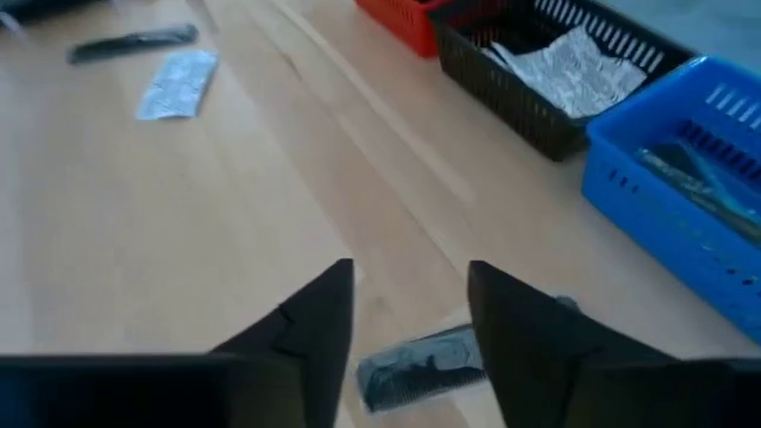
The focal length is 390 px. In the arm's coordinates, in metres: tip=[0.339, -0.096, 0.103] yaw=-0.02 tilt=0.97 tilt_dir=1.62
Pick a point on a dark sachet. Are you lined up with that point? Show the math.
Dark sachet: pixel (419, 359)
Going straight down, the gripper lands at: (418, 370)
Error right in the picture ≈ 0.000 m
Error up in the picture ≈ 0.006 m
Picture right, in the arm's axes = (cos(yaw), sin(yaw)) = (cos(-0.02), sin(-0.02)) = (1.000, -0.020)
Picture up, in the arm's axes = (-sin(yaw), cos(yaw)) = (0.020, 1.000)
Move = error right × picture right + error up × picture up = 0.000 × (1.000, -0.020) + 0.006 × (0.020, 1.000) = (0.000, 0.006) m
Goal = tip + move = (0.339, -0.096) + (0.000, 0.006) = (0.339, -0.090) m
Distance to move = √(0.000² + 0.006²) = 0.006 m
Lined up (within 0.02 m)? 0.006 < 0.02, so yes
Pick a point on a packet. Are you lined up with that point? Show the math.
Packet: pixel (178, 82)
Going straight down, the gripper lands at: (418, 370)
Error right in the picture ≈ -0.204 m
Error up in the picture ≈ 0.250 m
Picture right, in the arm's axes = (cos(yaw), sin(yaw)) = (cos(-0.02), sin(-0.02)) = (1.000, -0.020)
Picture up, in the arm's axes = (-sin(yaw), cos(yaw)) = (0.020, 1.000)
Move = error right × picture right + error up × picture up = -0.204 × (1.000, -0.020) + 0.250 × (0.020, 1.000) = (-0.199, 0.254) m
Goal = tip + move = (0.339, -0.096) + (-0.199, 0.254) = (0.140, 0.158) m
Distance to move = √((-0.199)² + 0.254²) = 0.323 m
Lined up (within 0.02 m)? 0.323 ≥ 0.02, so no
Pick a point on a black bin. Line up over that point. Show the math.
Black bin: pixel (549, 73)
Going straight down, the gripper lands at: (418, 370)
Error right in the picture ≈ 0.117 m
Error up in the picture ≈ 0.220 m
Picture right, in the arm's axes = (cos(yaw), sin(yaw)) = (cos(-0.02), sin(-0.02)) = (1.000, -0.020)
Picture up, in the arm's axes = (-sin(yaw), cos(yaw)) = (0.020, 1.000)
Move = error right × picture right + error up × picture up = 0.117 × (1.000, -0.020) + 0.220 × (0.020, 1.000) = (0.121, 0.218) m
Goal = tip + move = (0.339, -0.096) + (0.121, 0.218) = (0.460, 0.122) m
Distance to move = √(0.121² + 0.218²) = 0.249 m
Lined up before the move (within 0.02 m)? 0.249 ≥ 0.02, so no
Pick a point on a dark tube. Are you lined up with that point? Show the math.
Dark tube: pixel (131, 44)
Going straight down, the gripper lands at: (418, 370)
Error right in the picture ≈ -0.276 m
Error up in the picture ≈ 0.318 m
Picture right, in the arm's axes = (cos(yaw), sin(yaw)) = (cos(-0.02), sin(-0.02)) = (1.000, -0.020)
Picture up, in the arm's axes = (-sin(yaw), cos(yaw)) = (0.020, 1.000)
Move = error right × picture right + error up × picture up = -0.276 × (1.000, -0.020) + 0.318 × (0.020, 1.000) = (-0.270, 0.324) m
Goal = tip + move = (0.339, -0.096) + (-0.270, 0.324) = (0.069, 0.228) m
Distance to move = √((-0.270)² + 0.324²) = 0.422 m
Lined up (within 0.02 m)? 0.422 ≥ 0.02, so no
